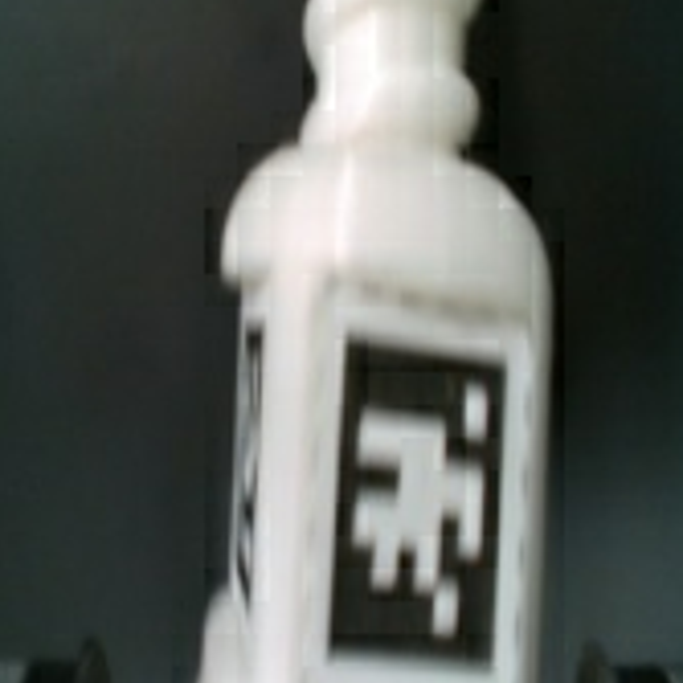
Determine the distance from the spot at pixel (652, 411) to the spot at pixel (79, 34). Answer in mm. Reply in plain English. Between the spot at pixel (652, 411) and the spot at pixel (79, 34), the distance is 107 millimetres.
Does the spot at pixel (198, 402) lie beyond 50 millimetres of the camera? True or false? True.
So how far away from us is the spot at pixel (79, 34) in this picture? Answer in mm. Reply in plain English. From where the picture was taken, the spot at pixel (79, 34) is about 114 millimetres away.
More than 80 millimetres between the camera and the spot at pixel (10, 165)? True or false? True.
